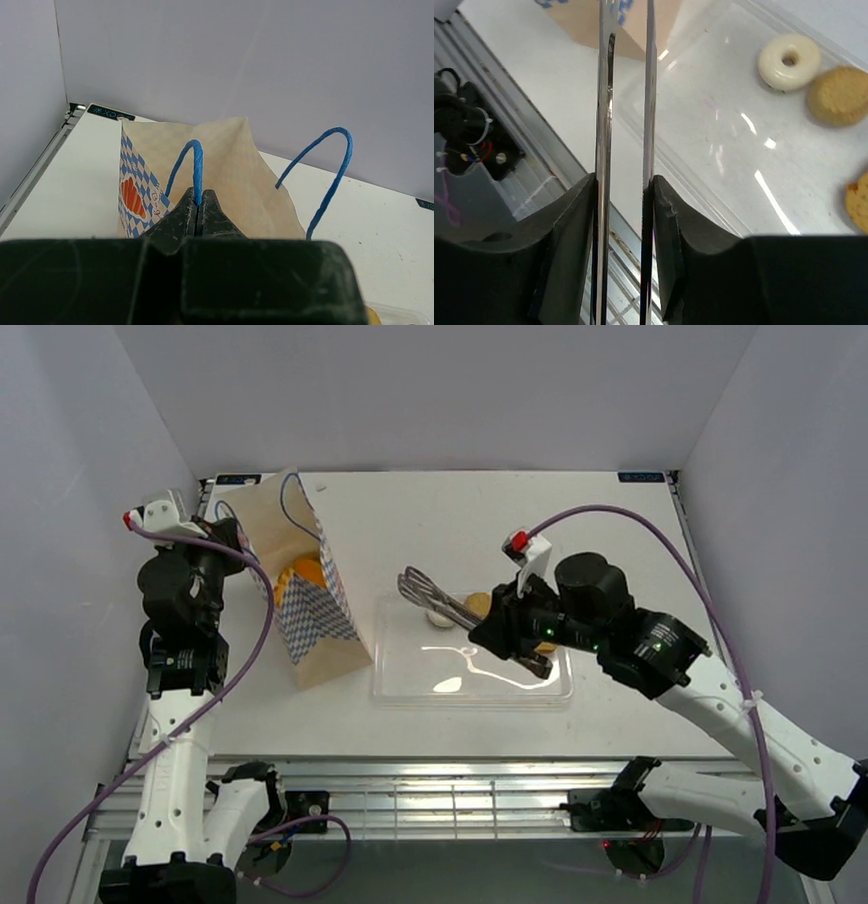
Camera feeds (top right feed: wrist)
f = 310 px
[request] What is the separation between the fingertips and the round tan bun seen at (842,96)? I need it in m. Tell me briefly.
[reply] About 0.296m.
